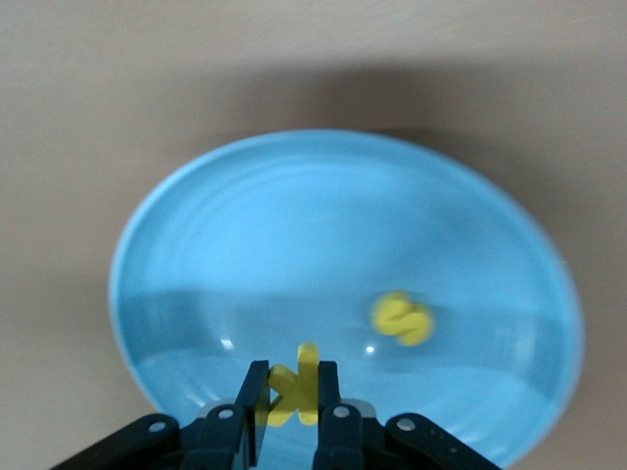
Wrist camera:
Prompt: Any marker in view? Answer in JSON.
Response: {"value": false}

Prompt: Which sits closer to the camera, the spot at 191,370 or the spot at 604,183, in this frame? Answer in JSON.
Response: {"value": "spot at 604,183"}

